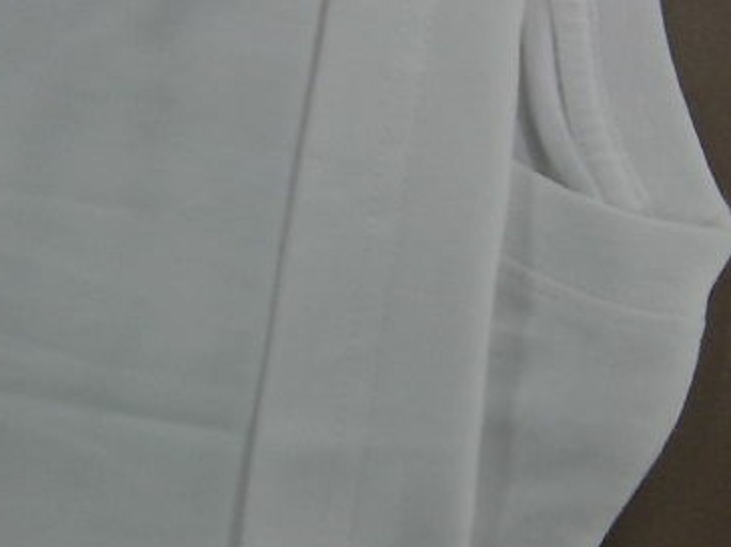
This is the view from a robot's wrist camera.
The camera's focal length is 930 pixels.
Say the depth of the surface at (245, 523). 19.5 cm
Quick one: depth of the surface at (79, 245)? 19.4 cm
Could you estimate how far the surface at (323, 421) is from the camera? 19.9 cm
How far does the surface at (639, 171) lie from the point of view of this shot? 21.3 cm
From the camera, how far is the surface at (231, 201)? 20.0 cm
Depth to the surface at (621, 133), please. 21.4 cm
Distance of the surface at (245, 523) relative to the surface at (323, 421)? 2.6 cm
